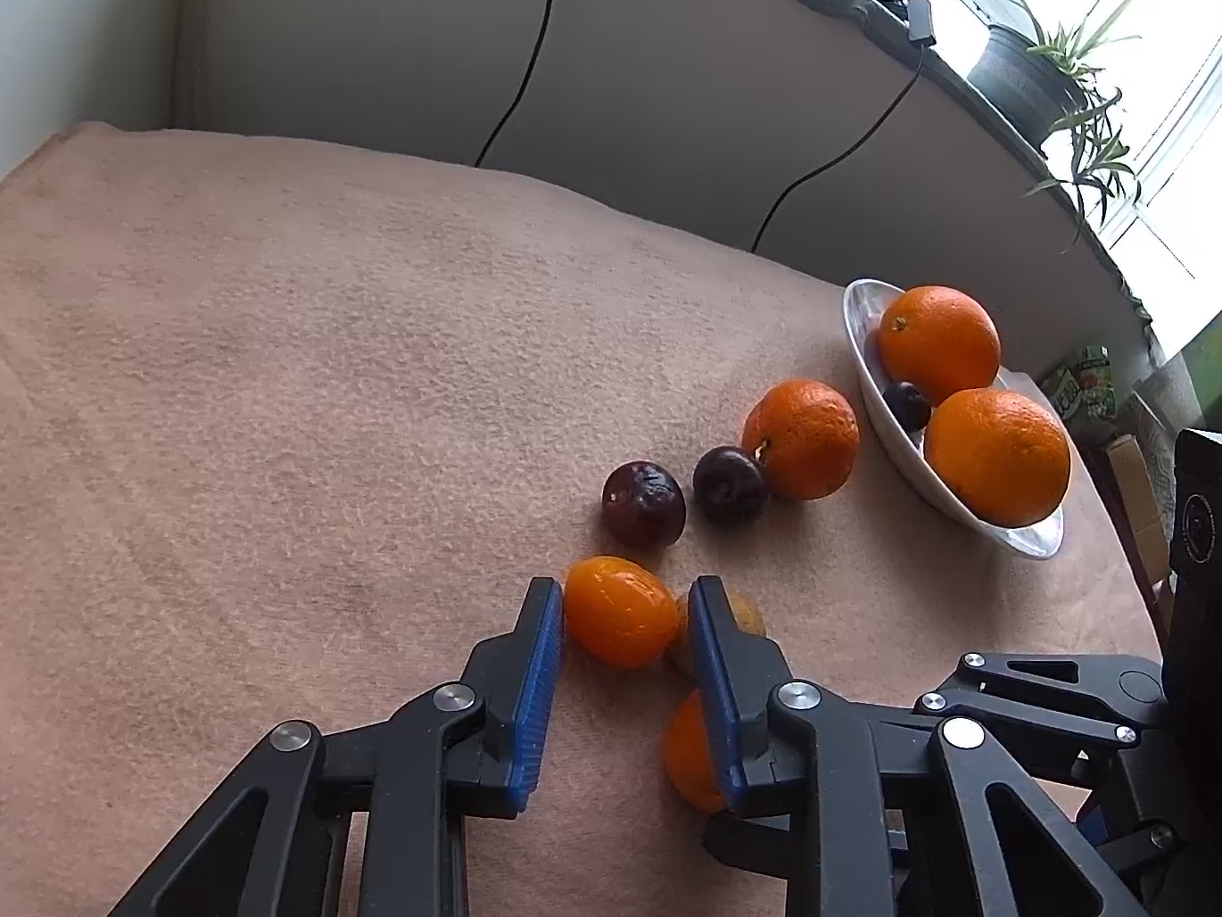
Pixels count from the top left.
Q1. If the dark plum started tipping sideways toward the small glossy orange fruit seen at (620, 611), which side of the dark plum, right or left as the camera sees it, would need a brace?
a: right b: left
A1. b

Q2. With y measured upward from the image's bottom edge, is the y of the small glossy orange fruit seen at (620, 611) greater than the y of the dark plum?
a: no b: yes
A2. a

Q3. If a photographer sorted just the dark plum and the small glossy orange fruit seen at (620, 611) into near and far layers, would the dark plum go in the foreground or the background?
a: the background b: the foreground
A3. a

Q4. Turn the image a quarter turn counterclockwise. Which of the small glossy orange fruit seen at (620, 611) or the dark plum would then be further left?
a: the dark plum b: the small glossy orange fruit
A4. a

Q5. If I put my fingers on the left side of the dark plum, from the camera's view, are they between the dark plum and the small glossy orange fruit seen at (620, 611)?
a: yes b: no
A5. a

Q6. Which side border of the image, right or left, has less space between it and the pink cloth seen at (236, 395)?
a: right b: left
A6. b

